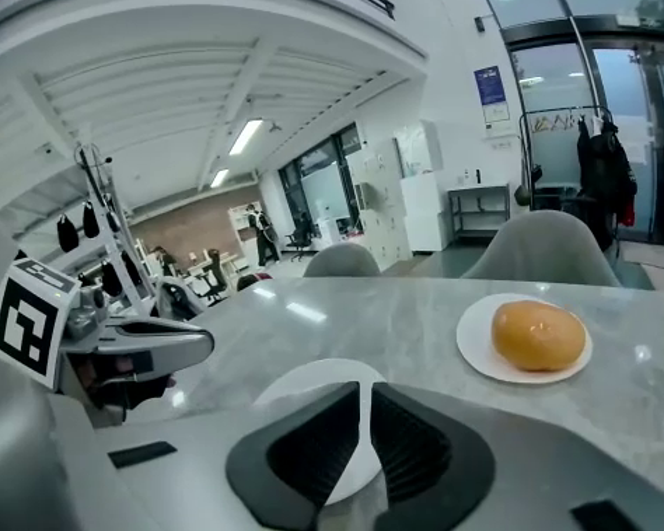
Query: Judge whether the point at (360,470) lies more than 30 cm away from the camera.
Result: no
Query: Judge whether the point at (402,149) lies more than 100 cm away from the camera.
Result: yes
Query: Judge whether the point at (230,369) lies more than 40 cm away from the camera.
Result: no
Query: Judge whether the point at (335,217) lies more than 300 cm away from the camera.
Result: yes
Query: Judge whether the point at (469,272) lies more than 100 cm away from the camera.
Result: no
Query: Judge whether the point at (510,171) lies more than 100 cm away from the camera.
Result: yes
